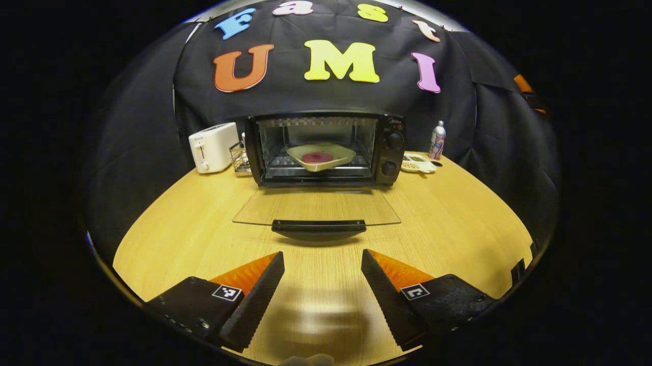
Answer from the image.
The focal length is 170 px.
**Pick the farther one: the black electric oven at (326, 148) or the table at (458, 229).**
the black electric oven

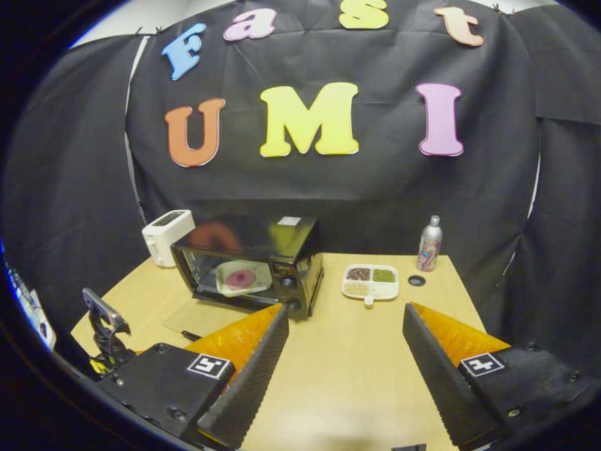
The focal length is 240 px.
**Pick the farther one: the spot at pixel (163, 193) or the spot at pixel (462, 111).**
the spot at pixel (163, 193)

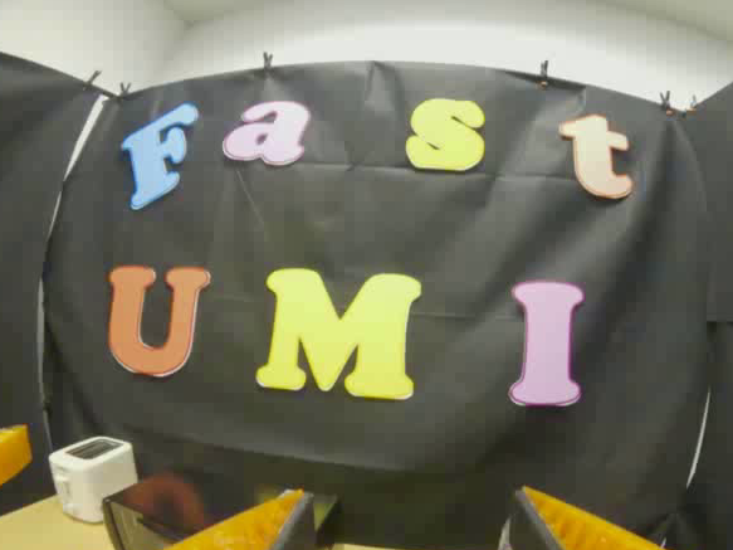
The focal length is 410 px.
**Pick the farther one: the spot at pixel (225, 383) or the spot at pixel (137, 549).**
the spot at pixel (225, 383)

